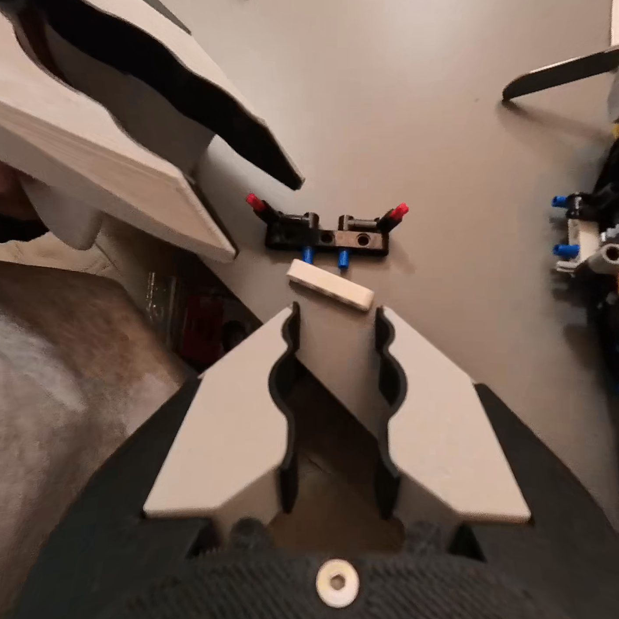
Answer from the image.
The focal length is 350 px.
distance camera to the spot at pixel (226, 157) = 18.2 centimetres
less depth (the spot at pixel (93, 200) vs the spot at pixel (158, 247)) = The spot at pixel (93, 200)
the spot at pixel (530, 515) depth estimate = 5.6 centimetres
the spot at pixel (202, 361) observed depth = 27.1 centimetres
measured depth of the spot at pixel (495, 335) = 14.8 centimetres
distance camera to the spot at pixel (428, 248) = 16.1 centimetres
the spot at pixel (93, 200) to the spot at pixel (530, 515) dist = 12.7 centimetres
